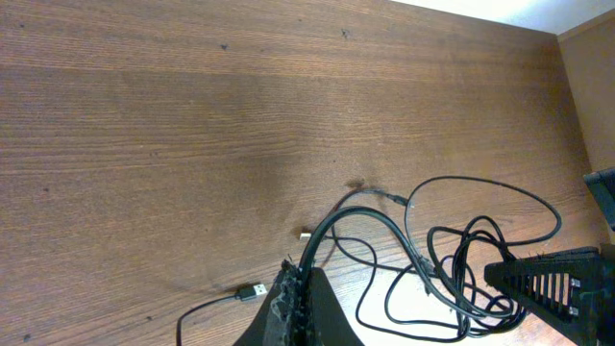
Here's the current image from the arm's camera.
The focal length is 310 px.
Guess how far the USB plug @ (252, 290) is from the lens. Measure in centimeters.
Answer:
about 34.7 cm
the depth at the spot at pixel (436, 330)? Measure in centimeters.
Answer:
about 46.1 cm
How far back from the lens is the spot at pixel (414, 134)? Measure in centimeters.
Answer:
about 50.6 cm
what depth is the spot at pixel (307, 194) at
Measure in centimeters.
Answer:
about 40.0 cm
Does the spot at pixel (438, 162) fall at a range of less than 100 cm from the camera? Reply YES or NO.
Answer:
YES
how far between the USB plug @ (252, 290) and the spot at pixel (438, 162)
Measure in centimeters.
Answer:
about 36.2 cm
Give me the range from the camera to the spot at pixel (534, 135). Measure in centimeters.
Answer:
about 67.2 cm
